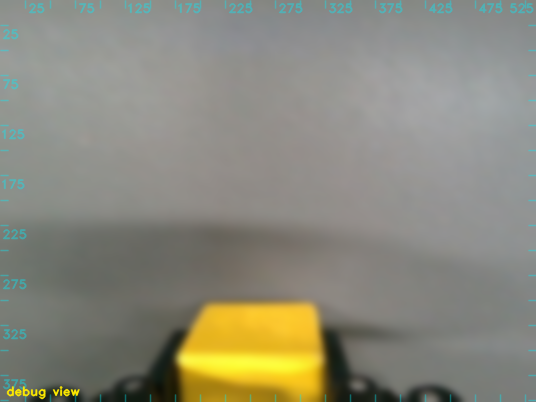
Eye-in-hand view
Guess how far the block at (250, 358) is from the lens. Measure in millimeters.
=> Approx. 126mm.
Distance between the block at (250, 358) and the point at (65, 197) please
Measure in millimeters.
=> Approx. 115mm.
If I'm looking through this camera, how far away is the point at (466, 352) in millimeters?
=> Approx. 178mm.
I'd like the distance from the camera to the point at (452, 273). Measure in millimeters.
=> Approx. 176mm.
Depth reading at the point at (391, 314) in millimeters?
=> Approx. 178mm.
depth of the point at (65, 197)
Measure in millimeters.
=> Approx. 179mm.
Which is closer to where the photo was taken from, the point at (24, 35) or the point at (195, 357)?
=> The point at (195, 357).
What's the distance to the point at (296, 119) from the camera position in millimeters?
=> Approx. 173mm.
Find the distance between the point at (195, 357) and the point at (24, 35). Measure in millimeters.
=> Approx. 157mm.
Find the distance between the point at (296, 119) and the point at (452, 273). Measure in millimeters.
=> Approx. 100mm.
